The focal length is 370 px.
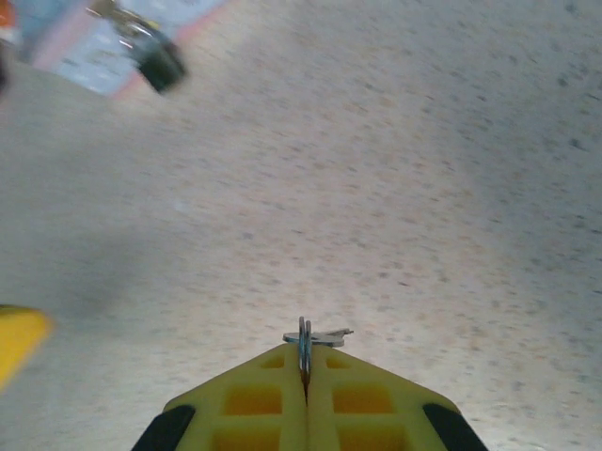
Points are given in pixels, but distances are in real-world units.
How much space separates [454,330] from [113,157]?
12.47 inches

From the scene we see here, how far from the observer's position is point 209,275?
26.6 cm

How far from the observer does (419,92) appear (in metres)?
0.208

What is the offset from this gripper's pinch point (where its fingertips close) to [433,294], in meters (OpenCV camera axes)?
(0.067, -0.001, 0.099)

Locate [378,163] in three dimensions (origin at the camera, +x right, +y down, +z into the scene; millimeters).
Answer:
(44, -39, 214)

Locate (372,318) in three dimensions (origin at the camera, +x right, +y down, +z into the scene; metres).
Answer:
(0.039, 0.050, 0.206)

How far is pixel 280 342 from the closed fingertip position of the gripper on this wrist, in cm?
14.4

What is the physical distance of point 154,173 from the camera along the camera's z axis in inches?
12.09

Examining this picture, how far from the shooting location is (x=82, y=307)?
13.16 inches

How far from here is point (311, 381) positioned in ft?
0.236

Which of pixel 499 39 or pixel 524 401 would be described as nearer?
pixel 524 401

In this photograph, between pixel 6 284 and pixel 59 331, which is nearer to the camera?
pixel 59 331

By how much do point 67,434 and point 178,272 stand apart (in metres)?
0.193

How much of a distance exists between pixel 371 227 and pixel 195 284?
0.139 metres

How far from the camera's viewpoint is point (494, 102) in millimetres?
188

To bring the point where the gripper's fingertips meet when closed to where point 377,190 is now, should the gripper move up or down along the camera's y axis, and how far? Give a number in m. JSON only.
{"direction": "up", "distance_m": 0.057}

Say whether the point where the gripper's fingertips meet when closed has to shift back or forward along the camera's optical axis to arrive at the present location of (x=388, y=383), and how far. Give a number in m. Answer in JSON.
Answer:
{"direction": "back", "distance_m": 0.023}

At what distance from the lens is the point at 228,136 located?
27.3 cm

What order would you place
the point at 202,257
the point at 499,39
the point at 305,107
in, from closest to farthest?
the point at 499,39
the point at 305,107
the point at 202,257

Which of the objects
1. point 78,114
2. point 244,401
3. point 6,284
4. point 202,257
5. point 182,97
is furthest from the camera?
point 6,284

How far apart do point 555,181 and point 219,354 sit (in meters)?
0.223

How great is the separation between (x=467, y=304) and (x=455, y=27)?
0.494 feet

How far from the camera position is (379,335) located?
20.2 cm

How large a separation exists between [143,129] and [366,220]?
0.730 ft

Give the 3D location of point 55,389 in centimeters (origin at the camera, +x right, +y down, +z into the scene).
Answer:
(-23.1, 15.0, 34.0)

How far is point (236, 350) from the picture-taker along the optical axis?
24.7cm
